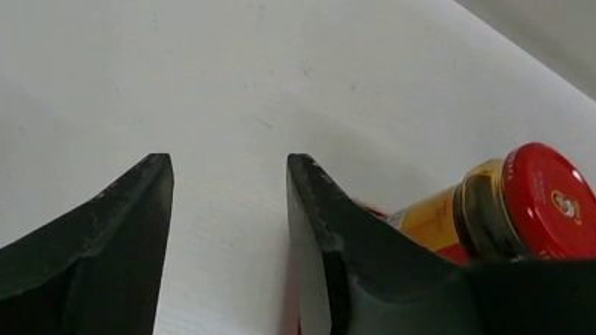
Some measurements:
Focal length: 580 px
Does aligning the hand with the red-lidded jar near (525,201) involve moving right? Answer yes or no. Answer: yes
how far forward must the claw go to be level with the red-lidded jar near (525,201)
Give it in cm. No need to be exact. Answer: about 4 cm
